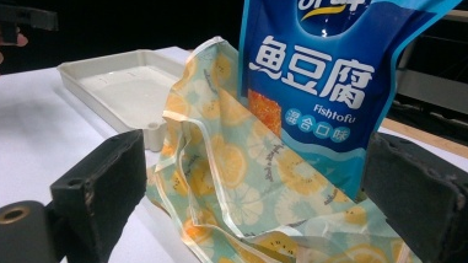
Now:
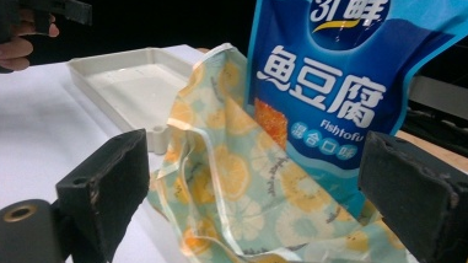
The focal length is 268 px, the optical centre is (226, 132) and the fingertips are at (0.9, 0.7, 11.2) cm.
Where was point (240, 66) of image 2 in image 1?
[231, 60]
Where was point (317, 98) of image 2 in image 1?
[309, 84]
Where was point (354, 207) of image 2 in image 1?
[350, 190]
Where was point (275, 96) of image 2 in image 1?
[268, 85]
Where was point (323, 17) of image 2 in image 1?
[311, 5]
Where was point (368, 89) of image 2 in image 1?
[357, 71]
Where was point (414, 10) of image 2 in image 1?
out of view
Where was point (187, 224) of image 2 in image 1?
[187, 215]
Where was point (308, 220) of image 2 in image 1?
[307, 203]
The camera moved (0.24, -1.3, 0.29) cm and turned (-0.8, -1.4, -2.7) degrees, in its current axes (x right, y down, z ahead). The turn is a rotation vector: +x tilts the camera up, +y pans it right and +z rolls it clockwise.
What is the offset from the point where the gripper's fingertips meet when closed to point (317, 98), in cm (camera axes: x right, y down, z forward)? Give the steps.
In image 1: (309, 84)
Lens distortion: small
Without the rotation = (309, 84) rotated by (0.8, 1.4, 2.7) degrees = (319, 84)
Shift in y = 84 - 98 = -14 px
Pixels from centre = 84 - 132 = -48 px
Depth = (focal length * move down - pixels from centre * move ahead) / shift = (268 * (-1.3) - (-48) * 0.29) / (-14) = (-348.4 - (-13.92)) / (-14) = -334.48 / (-14) = 23.9 cm
Right of the camera = (x - centre x) * depth / focal length = (317 - 226) * 23.9 / 268 = 8.1 cm
Down from the camera = (y - centre y) * depth / focal length = (98 - 132) * 23.9 / 268 = -3.0 cm
Offset = (right, down, depth) - fingertips = (8.1, -3.0, 23.9) - (0.9, 0.7, 11.2) = (7.2, -3.7, 12.7) cm
Would closing now pinch that exact spot? no
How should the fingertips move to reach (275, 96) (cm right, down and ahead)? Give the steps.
In image 1: (268, 85)
Lens distortion: small
Without the rotation = (268, 85) rotated by (0.8, 1.4, 2.7) degrees = (277, 83)
Shift in y = 83 - 96 = -13 px
Pixels from centre = 83 - 132 = -49 px
Depth = (focal length * move down - pixels from centre * move ahead) / shift = (268 * (-1.3) - (-49) * 0.29) / (-13) = (-348.4 - (-14.21)) / (-13) = -334.19 / (-13) = 25.7 cm
Right of the camera = (x - centre x) * depth / focal length = (275 - 226) * 25.7 / 268 = 4.7 cm
Down from the camera = (y - centre y) * depth / focal length = (96 - 132) * 25.7 / 268 = -3.5 cm
Offset = (right, down, depth) - fingertips = (4.7, -3.5, 25.7) - (0.9, 0.7, 11.2) = (3.8, -4.2, 14.5) cm
Would closing now pinch that exact spot? no
